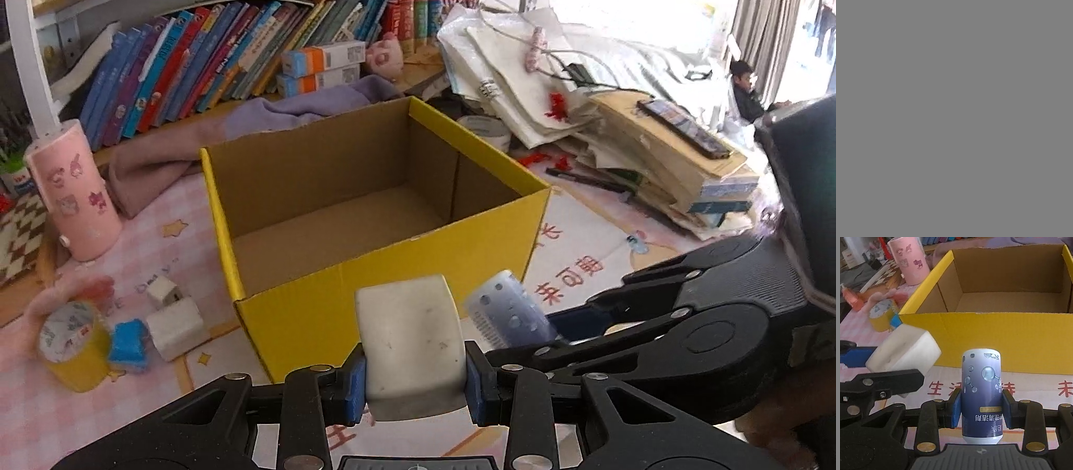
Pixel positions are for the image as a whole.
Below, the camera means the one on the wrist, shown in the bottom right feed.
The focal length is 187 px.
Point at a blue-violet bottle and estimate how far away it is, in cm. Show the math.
Position in the image: (981, 394)
Endpoints: (961, 396), (1001, 396)
Span in pixels = 1001 - 961 = 40 px
True span ≈ 2.8 cm
Depth = focal length × true span / span in pixels = 187 × 2.8 / 40 = 13.1 cm
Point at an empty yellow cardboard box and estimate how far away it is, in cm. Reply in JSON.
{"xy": [1011, 342], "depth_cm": 22.4}
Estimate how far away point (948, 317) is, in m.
0.205
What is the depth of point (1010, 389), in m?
0.260
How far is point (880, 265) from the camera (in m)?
0.705
